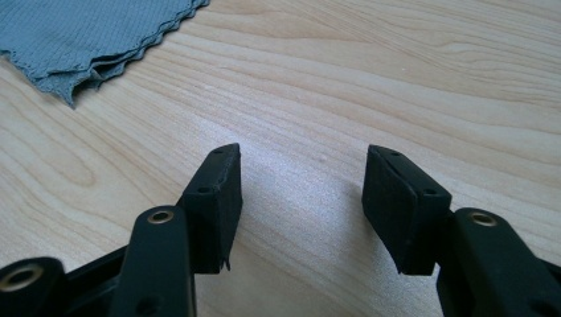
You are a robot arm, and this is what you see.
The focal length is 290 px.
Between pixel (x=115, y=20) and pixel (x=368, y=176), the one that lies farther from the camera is pixel (x=115, y=20).
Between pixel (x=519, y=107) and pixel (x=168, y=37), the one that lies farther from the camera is pixel (x=168, y=37).
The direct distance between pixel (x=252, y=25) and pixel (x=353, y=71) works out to 63 mm.
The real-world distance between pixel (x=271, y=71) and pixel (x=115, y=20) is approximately 95 mm.
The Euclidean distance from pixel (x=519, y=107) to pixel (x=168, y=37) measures 177 mm.
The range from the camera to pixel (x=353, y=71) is 143 mm.
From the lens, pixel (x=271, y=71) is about 142 mm away.
